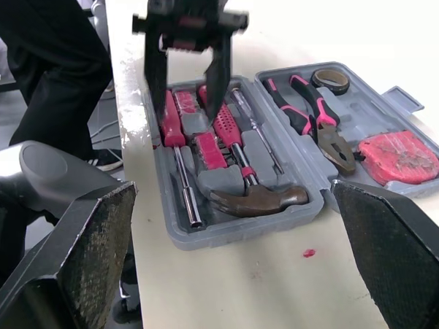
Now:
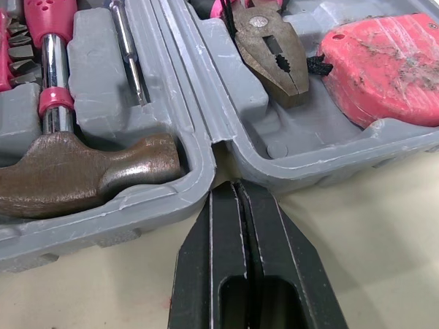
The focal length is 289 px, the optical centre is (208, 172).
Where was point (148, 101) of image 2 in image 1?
[283, 172]
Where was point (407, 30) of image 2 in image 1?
[400, 139]
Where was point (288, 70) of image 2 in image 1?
[345, 159]
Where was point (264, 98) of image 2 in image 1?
[337, 172]
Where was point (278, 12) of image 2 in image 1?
[336, 131]
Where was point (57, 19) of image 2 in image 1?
[236, 136]
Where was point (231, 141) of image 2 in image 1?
[326, 189]
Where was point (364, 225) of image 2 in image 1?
hidden
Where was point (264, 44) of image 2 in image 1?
[332, 147]
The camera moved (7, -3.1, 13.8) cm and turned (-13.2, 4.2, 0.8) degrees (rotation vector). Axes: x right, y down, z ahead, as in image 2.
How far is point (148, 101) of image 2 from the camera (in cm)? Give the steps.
Match in image 1: (283, 172)
Lens distortion: small
With the camera's turn undone = (283, 172) rotated by (13.2, -4.2, -0.8) degrees = (262, 104)
Parallax in x = 262 - 148 = 114 px
Pixels from centre = 262 - 208 = 54 px
Depth = (focal length * move right - pixels from centre * move ahead) / parallax = (289 * 7 - 54 * 13.8) / 114 = (2023 - 745.2) / 114 = 1277.8 / 114 = 11.2 cm
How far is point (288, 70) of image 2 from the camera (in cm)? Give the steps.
Match in image 1: (345, 159)
Lens distortion: small
With the camera's turn undone = (345, 159) rotated by (13.2, -4.2, -0.8) degrees = (324, 90)
Parallax in x = 324 - 288 = 36 px
Pixels from centre = 324 - 208 = 116 px
Depth = (focal length * move right - pixels from centre * move ahead) / parallax = (289 * 7 - 116 * 13.8) / 36 = (2023 - 1600.8) / 36 = 422.2 / 36 = 11.7 cm
